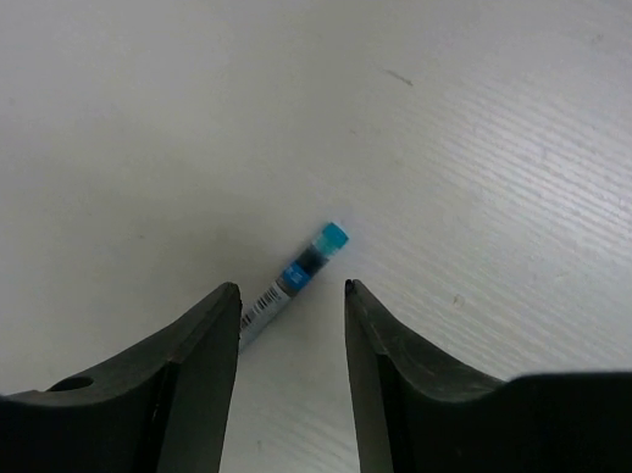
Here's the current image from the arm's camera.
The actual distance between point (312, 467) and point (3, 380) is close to 13 cm.
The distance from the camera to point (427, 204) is 17 cm.
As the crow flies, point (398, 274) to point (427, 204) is 3 cm.
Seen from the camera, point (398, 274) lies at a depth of 18 cm.
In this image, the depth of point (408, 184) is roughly 17 cm.
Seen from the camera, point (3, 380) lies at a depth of 20 cm.
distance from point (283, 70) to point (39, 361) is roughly 15 cm
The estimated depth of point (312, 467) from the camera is 18 cm.
